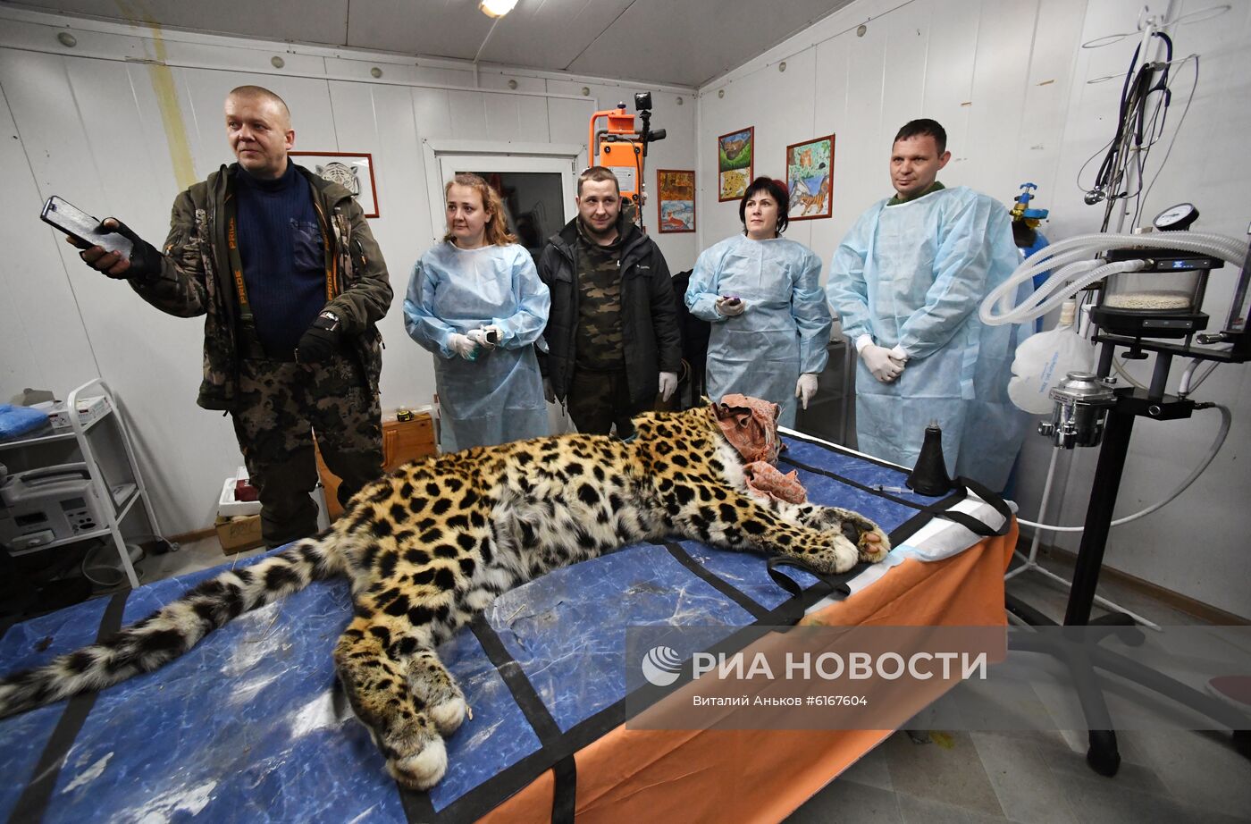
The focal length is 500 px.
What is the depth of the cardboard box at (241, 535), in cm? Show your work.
Edge pixels: (216, 534), (262, 534)
Actual size ≈ 28.2 cm
Apparent size = 262 − 216 = 46 px
Depth = focal length × actual size ÷ apparent size = 500 × 28.2 ÷ 46 = 306.5 cm
